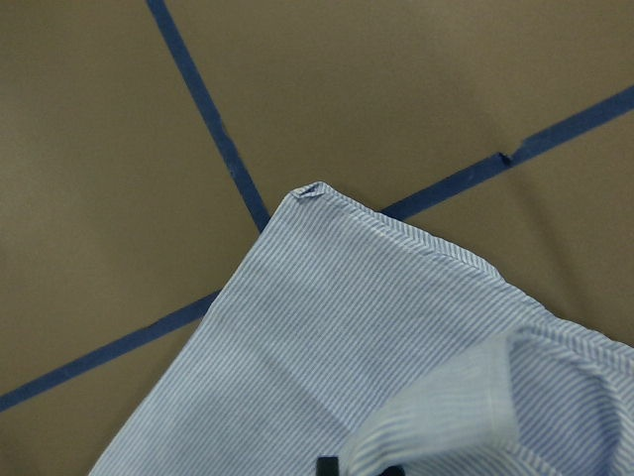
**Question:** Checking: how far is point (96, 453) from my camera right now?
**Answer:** 29.0 cm

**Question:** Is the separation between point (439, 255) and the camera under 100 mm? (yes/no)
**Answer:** no

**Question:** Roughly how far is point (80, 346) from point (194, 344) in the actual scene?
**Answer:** 8.5 cm

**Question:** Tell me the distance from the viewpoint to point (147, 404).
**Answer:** 27.0 cm

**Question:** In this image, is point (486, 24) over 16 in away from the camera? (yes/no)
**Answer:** no

